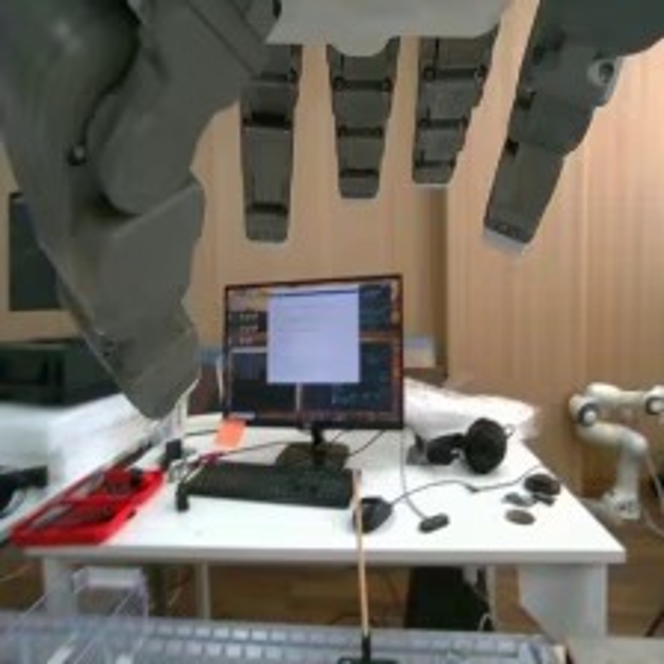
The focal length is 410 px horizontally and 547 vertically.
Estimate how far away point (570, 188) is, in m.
2.512
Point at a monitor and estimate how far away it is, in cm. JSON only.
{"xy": [312, 357], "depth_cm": 115.9}
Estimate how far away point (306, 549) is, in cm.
78.3
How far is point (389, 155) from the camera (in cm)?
276.8
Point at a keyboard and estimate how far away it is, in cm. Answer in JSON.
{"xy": [268, 484], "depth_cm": 100.4}
